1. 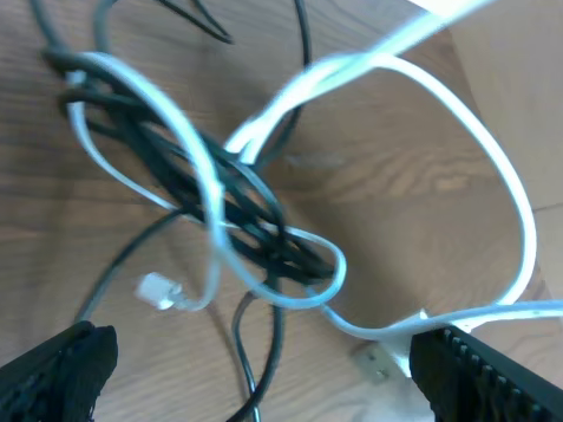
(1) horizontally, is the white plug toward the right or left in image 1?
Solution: Left
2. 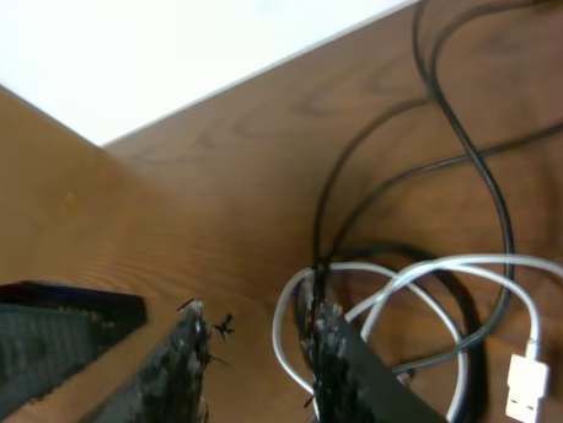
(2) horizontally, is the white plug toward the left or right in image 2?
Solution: Right
